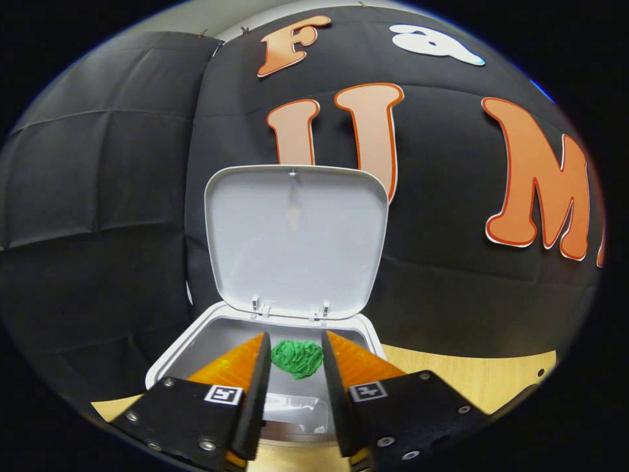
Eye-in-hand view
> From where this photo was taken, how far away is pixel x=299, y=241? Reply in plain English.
In camera coordinates, pixel x=299, y=241 has a depth of 0.231m.
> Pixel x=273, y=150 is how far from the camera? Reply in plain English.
The z-distance from the camera to pixel x=273, y=150 is 0.470m.
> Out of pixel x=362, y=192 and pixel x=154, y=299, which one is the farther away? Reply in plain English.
Comparing pixel x=362, y=192 with pixel x=154, y=299, the object at greater depth is pixel x=154, y=299.
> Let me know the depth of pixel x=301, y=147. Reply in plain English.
Pixel x=301, y=147 lies at roughly 0.422m from the camera.
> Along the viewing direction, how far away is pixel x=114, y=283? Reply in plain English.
From the look of it, pixel x=114, y=283 is 0.345m from the camera.
